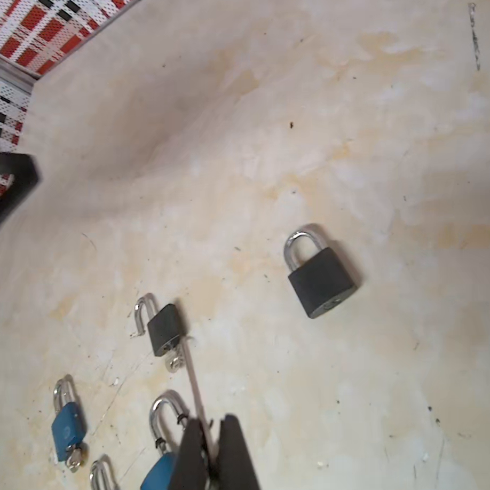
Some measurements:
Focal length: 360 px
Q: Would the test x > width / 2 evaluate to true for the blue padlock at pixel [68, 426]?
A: no
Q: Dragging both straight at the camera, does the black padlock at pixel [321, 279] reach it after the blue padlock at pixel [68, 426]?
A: no
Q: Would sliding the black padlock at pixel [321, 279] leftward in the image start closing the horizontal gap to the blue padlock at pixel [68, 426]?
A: yes
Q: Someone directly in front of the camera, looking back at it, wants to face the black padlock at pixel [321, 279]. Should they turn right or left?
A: left
